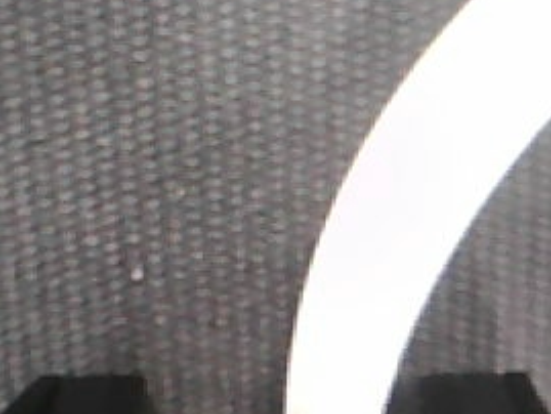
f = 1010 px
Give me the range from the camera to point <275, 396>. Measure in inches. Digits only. 4.7
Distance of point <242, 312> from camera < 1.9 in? No
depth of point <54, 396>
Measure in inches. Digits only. 4.1
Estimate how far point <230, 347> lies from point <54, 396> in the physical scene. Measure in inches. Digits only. 0.9
